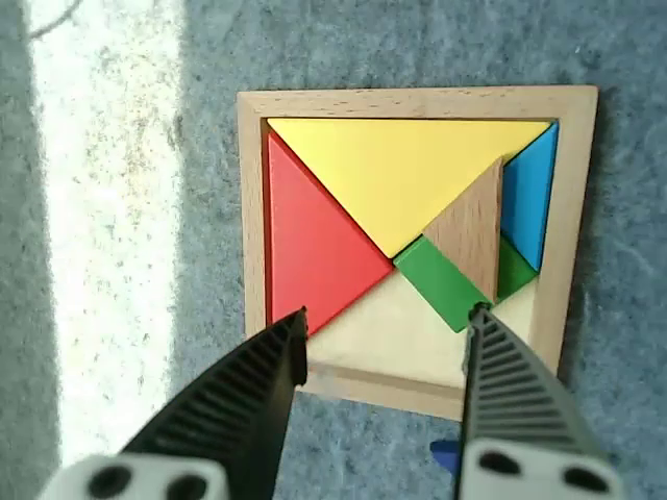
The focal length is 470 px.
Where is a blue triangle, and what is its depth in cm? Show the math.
Position in the image: (529, 192)
Opposite edges: (503, 191), (549, 197)
Size in pixels = sqrt((549 - 503)**2 + (197 - 191)**2) = 46 px
Actual size ~ 1.4 cm
Depth = focal length * actual size / size in pixels = 470 * 1.4 / 46 = 14.3 cm
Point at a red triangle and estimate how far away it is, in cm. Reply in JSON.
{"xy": [312, 239], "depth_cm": 17.9}
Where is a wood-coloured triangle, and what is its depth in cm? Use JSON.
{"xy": [473, 228], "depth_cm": 15.9}
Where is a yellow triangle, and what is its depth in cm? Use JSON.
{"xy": [401, 173], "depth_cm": 16.2}
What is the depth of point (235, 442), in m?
0.084
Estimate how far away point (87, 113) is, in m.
0.207
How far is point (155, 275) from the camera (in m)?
0.218
